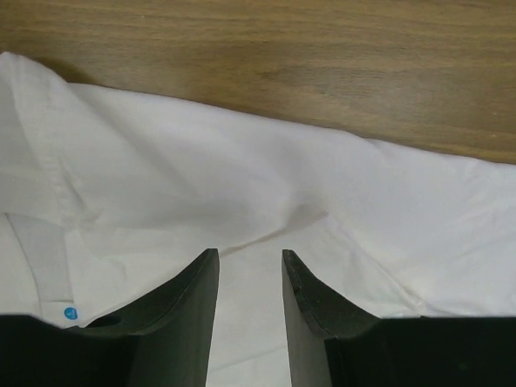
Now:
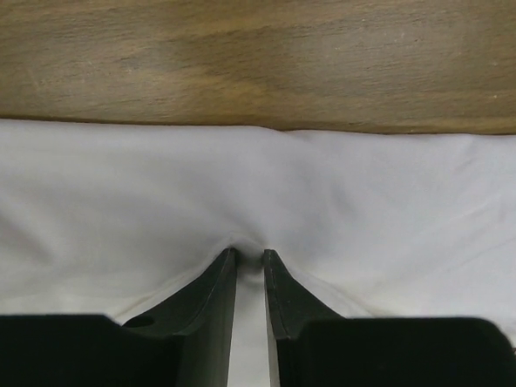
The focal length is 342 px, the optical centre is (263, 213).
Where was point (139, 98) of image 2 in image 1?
[268, 102]
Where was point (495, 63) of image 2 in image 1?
[495, 113]
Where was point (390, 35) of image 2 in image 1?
[432, 85]
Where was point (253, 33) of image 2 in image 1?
[349, 72]
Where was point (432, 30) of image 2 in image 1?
[458, 87]
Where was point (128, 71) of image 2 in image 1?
[266, 83]
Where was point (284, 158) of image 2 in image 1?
[355, 156]
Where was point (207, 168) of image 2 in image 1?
[303, 156]
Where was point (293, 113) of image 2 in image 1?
[364, 127]
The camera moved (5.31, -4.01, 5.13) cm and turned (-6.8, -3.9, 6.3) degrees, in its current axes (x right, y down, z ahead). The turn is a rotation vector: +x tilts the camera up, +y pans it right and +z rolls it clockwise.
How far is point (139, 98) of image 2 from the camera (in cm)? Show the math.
Match in image 1: (268, 102)
Lens distortion: small
Corrected for the turn = (268, 102) rotated by (6.8, 3.9, -6.3) degrees = (277, 54)
Parallax in x = 277 - 139 = 138 px
Pixels from centre = 277 - 263 = 14 px
Depth = (focal length * move right - pixels from centre * move ahead) / parallax = (342 * 5.31 - 14 * 5.13) / 138 = (1816.02 - 71.82) / 138 = 1744.2 / 138 = 12.6 cm
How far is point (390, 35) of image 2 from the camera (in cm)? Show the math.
Match in image 1: (432, 85)
Lens distortion: small
Corrected for the turn = (432, 85) rotated by (6.8, 3.9, -6.3) degrees = (454, 9)
Parallax in x = 454 - 390 = 64 px
Pixels from centre = 454 - 263 = 191 px
Depth = (focal length * move right - pixels from centre * move ahead) / parallax = (342 * 5.31 - 191 * 5.13) / 64 = (1816.02 - 979.83) / 64 = 836.19 / 64 = 13.1 cm
